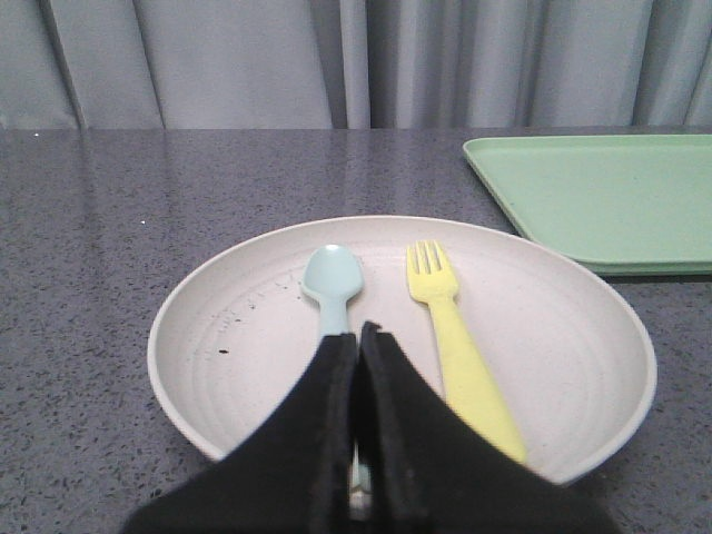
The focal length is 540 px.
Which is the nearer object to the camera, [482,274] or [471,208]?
[482,274]

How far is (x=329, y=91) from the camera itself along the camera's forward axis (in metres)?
0.621

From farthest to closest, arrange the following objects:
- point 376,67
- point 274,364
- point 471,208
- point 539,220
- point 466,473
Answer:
point 376,67 → point 471,208 → point 539,220 → point 274,364 → point 466,473

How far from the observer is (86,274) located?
31.8 cm

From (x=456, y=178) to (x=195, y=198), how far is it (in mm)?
218

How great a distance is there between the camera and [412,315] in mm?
274

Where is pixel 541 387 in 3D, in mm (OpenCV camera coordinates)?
(76, 60, 226)

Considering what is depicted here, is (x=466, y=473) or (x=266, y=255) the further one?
(x=266, y=255)

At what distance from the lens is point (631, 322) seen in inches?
8.79

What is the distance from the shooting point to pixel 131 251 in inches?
13.57

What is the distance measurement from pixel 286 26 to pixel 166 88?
0.152m

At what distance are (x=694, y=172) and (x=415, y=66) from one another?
0.291 metres

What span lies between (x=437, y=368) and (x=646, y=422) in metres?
0.082

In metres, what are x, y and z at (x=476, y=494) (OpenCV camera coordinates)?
(0.013, 0.028, 0.062)

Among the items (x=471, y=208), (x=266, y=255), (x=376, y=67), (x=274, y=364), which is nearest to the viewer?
(x=274, y=364)

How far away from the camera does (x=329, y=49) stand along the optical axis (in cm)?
60.2

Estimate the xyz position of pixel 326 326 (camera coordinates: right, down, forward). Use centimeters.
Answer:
(-1.4, 4.0, 26.0)

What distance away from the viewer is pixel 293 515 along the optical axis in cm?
5.7

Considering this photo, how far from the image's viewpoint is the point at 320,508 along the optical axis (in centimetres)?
6.1

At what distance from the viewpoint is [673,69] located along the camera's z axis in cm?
62.4

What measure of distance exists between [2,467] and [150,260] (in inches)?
6.22

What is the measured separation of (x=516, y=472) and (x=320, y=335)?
19.4 centimetres

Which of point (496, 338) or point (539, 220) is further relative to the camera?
point (539, 220)
